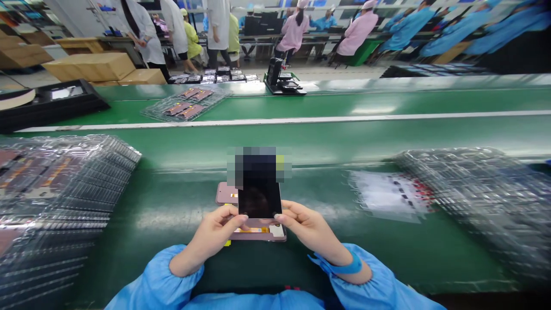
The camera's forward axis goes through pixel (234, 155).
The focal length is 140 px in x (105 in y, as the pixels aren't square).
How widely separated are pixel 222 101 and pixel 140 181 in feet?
2.178

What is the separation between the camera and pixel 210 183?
39.2 centimetres

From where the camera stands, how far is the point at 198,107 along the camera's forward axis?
2.306 feet

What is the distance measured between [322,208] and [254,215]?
0.734 ft

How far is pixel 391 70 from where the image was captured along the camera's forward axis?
71.06 inches

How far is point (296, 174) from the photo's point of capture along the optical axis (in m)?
0.421

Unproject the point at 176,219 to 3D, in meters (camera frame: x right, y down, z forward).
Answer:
(-0.142, 0.208, 0.333)

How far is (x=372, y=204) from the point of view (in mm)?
354

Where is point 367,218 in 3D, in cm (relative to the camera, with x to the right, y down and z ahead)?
(32.6, 20.2, 33.0)

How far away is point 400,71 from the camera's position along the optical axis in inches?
69.90

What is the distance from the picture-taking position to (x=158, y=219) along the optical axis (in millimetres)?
335

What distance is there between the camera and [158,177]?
408mm

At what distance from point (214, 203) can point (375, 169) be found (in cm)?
51.6

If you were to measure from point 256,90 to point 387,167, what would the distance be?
0.806 m

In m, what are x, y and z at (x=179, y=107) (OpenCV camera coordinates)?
(-0.284, -0.334, 0.702)

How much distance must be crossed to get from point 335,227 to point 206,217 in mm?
313

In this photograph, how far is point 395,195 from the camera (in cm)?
36.8
